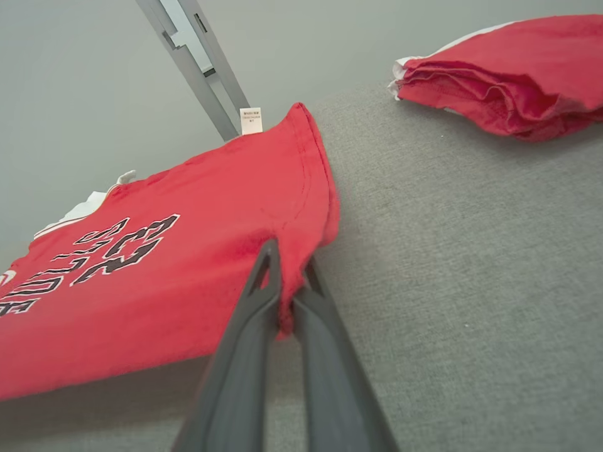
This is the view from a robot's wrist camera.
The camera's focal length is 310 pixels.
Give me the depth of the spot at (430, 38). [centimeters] Depth: 64.4 cm.
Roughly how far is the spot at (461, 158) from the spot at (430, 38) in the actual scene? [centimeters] 56.3 cm or so.
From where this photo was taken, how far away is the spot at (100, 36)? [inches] The spot at (100, 36) sits about 22.2 in away.
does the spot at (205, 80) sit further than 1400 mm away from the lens no
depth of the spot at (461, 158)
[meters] The camera is 0.219 m from the spot at (461, 158).
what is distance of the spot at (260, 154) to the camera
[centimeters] Close to 30.8 cm.
